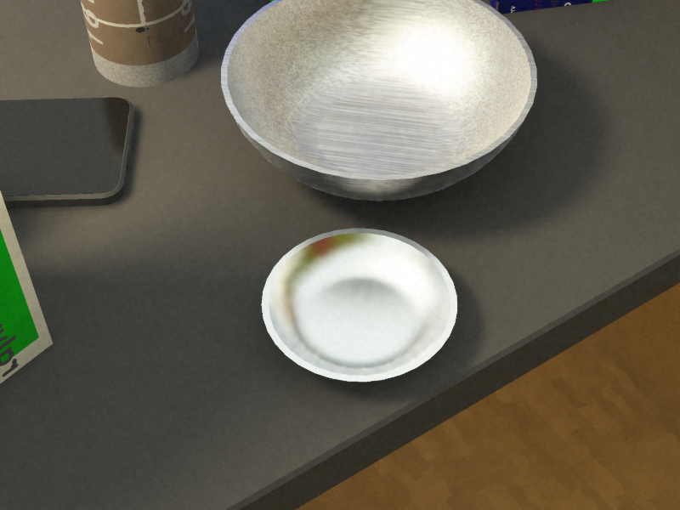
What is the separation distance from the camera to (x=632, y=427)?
121.8cm

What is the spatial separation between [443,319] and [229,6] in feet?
0.87

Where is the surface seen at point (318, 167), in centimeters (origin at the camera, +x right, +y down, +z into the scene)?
(-1.0, -3.9, 48.8)

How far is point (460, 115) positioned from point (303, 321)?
0.15m

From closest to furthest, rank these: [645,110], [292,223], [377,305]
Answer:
[377,305]
[292,223]
[645,110]

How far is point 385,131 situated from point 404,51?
0.05 metres

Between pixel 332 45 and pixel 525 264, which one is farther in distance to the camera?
pixel 332 45

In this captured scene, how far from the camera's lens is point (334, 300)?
1.623 ft

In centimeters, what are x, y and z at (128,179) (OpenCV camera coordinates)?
(-10.6, -3.8, 55.2)

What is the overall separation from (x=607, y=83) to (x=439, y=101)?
95 mm

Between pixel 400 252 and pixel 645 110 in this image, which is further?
pixel 645 110

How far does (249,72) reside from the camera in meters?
0.56

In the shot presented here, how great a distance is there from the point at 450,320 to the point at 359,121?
0.15 meters

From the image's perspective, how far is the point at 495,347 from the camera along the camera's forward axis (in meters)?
0.48

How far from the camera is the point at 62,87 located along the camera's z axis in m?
0.60

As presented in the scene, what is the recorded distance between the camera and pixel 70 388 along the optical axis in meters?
0.47

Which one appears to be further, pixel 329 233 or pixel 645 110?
pixel 645 110

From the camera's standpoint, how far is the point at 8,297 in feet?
1.46

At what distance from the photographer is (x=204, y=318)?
49.4cm

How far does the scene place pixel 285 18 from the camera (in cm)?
57.5

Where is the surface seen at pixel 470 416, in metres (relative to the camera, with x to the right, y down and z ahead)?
(0.146, 0.180, 1.229)

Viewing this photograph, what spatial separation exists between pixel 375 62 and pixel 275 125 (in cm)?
7.3

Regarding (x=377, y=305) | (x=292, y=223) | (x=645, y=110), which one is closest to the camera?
(x=377, y=305)
